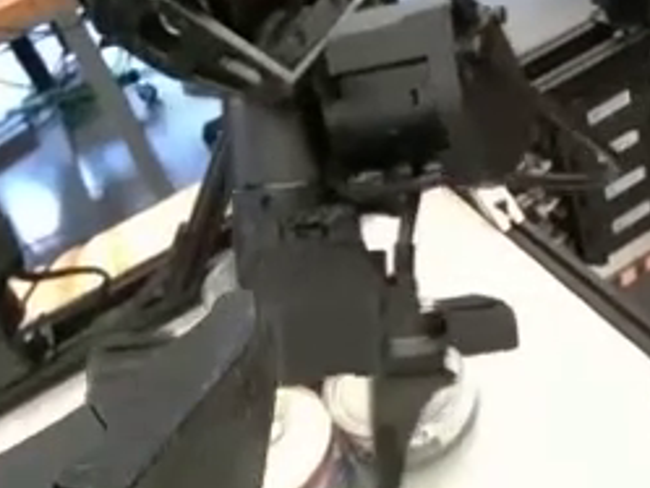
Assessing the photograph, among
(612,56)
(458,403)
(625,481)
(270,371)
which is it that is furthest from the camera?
(612,56)

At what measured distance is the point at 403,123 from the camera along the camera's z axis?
31.9cm

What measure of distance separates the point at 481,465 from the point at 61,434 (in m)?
0.430

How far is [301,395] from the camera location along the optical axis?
19.69 inches

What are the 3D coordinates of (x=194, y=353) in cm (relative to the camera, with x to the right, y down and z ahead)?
(-1.3, 1.1, 8.8)

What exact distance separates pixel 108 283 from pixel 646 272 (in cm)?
132.7

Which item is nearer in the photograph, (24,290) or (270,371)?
(270,371)

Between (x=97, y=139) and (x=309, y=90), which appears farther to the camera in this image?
(x=97, y=139)

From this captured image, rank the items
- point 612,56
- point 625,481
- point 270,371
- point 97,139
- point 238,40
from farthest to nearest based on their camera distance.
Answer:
point 97,139 → point 612,56 → point 625,481 → point 238,40 → point 270,371

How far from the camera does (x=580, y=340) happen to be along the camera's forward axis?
1.683ft

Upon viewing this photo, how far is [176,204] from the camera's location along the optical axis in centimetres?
80.6

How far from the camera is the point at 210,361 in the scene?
0.278 feet

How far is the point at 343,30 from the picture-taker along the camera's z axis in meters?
0.330

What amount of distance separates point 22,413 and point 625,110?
563 millimetres

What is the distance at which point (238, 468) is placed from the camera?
8.8cm

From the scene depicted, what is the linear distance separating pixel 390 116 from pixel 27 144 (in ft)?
9.548

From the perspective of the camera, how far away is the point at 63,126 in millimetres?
3081

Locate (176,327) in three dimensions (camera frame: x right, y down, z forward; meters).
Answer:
(-0.114, 0.063, 0.667)

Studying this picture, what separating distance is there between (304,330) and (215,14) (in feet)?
0.416

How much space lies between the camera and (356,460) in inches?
19.70

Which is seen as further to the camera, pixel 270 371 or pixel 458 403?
pixel 458 403

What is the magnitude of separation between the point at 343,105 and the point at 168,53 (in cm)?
7.2

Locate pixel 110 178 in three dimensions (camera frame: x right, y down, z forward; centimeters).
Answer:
(-65.4, -20.4, 264.3)
